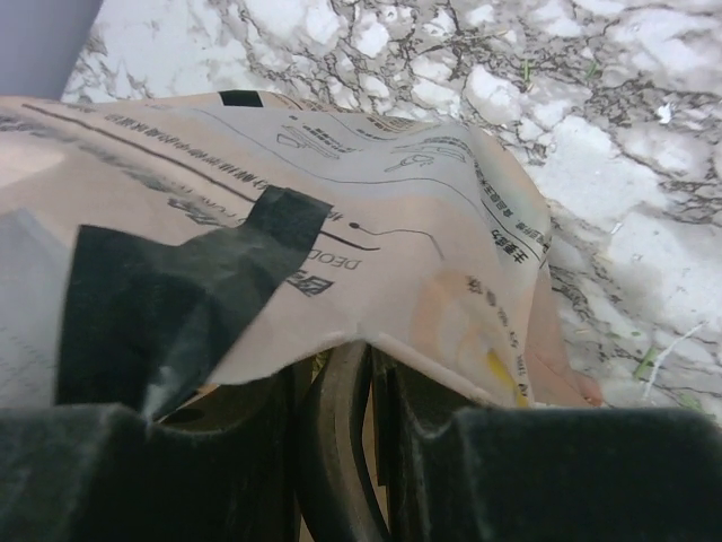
Comparing how far the surface at (x=370, y=321) and the surface at (x=617, y=352) are from the camera, the nearer is the surface at (x=370, y=321).
The distance of the surface at (x=617, y=352) from the surface at (x=112, y=73) is about 18 inches.
The surface at (x=695, y=93) has a depth from the camera of 8 inches.
